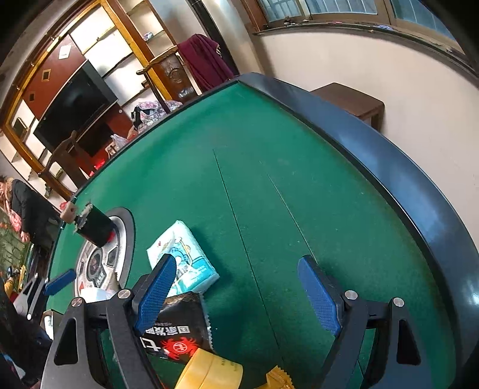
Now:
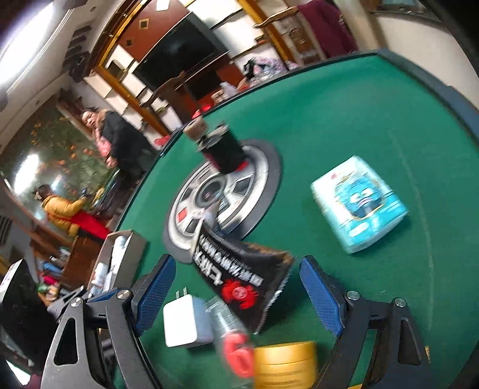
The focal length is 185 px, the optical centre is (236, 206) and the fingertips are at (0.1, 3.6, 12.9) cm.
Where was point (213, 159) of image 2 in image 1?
[88, 237]
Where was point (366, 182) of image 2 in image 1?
[178, 249]
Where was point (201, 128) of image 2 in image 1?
[71, 212]
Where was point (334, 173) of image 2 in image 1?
[160, 241]
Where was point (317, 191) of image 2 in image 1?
[149, 258]
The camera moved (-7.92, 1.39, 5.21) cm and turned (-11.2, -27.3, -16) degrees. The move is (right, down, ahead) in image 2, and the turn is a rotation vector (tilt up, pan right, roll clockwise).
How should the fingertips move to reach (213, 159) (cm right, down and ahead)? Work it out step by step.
In image 1: (88, 237)
Lens distortion: noticeable, but triangulation still works here
Corrected for the turn = (88, 237) rotated by (11.2, 27.3, 16) degrees = (200, 175)
Shift in y = 175 - 159 = 16 px
Pixels from centre = 175 - 206 = -31 px
Depth = (focal length × move down - pixels from centre × move ahead) / shift = (185 × 1.39 - (-31) × 5.21) / 16 = (257.15 - (-161.51)) / 16 = 418.66 / 16 = 26.2 cm
Right of the camera ≈ -3.4 cm
Down from the camera ≈ -6.9 cm
Offset = (right, down, depth) - fingertips = (-3.4, -6.9, 26.2) - (0.1, 3.6, 12.9) = (-3.5, -10.5, 13.3) cm
If I closed now, would that point be between the fingertips? no
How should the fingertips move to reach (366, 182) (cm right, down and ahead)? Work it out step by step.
In image 1: (178, 249)
Lens distortion: too large to triangulate
Depth by eye ≈ 12.2 cm
Right of the camera ≈ 10.6 cm
Down from the camera ≈ -2.0 cm
Offset = (right, down, depth) - fingertips = (10.6, -2.0, 12.2) - (0.1, 3.6, 12.9) = (10.5, -5.6, -0.7) cm
If I closed now, would that point be between the fingertips? no
